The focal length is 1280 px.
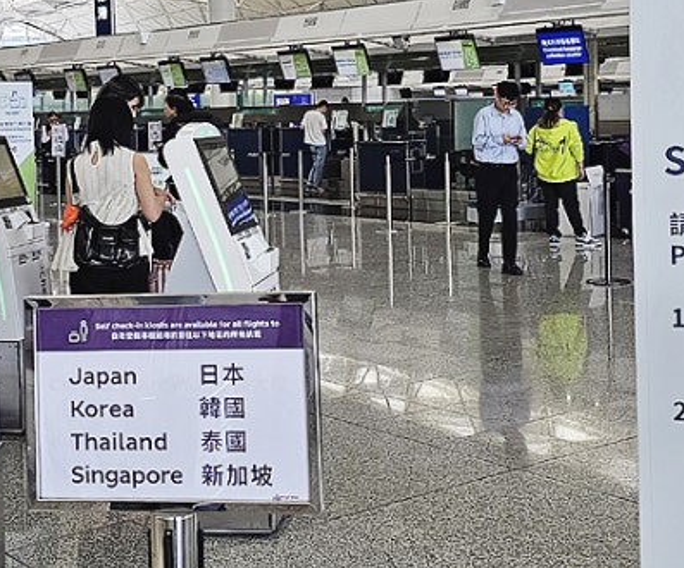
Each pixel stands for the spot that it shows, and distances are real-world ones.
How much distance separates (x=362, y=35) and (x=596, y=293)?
1072 cm

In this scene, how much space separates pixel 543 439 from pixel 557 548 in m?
1.66

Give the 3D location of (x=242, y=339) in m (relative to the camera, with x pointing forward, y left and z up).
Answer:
(2.42, 0.19, -0.10)

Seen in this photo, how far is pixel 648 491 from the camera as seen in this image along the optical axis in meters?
2.81

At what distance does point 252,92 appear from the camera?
25.8 meters

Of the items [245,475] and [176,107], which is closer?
[245,475]

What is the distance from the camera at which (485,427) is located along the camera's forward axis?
6.97 meters

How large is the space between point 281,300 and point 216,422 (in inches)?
10.3

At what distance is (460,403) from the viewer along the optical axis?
7543 mm

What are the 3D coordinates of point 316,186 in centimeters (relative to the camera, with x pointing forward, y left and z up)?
(2477, 50, 190)

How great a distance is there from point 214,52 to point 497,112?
12164 millimetres

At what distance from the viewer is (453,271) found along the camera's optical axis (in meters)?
13.4

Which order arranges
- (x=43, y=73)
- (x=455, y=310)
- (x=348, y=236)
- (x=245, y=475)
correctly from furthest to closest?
1. (x=43, y=73)
2. (x=348, y=236)
3. (x=455, y=310)
4. (x=245, y=475)

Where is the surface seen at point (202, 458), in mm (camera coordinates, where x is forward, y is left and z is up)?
(2425, 260, -325)

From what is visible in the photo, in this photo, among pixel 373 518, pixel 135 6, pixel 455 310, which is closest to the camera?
pixel 373 518

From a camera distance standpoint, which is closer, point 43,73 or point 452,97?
point 452,97

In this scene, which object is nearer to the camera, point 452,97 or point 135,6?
point 452,97

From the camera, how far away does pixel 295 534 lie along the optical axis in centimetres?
538

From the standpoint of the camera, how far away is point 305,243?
1667 cm

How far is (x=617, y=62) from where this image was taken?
1882cm

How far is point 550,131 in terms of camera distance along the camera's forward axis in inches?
531

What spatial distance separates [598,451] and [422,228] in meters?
12.0

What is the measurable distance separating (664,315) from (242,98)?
2357cm
